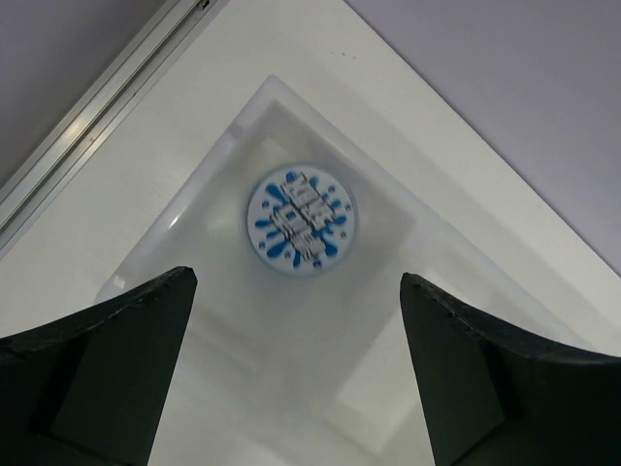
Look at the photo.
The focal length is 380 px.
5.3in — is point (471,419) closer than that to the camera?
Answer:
Yes.
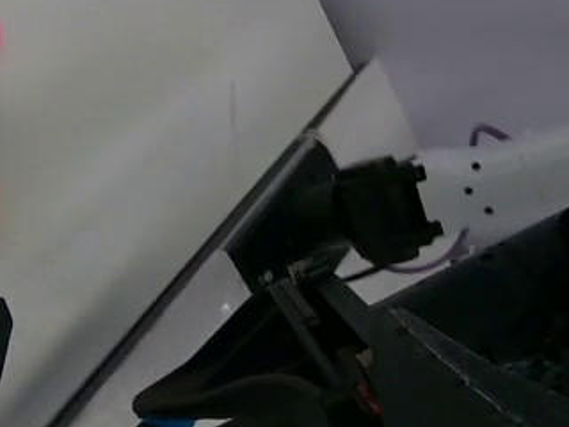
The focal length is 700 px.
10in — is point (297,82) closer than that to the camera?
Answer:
No.
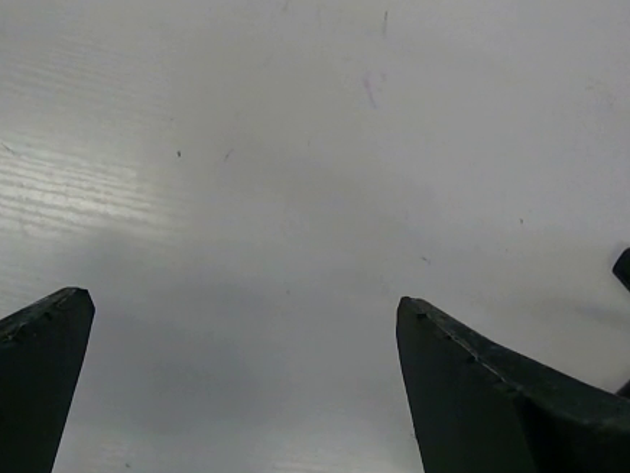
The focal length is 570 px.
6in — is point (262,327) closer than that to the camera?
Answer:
No.
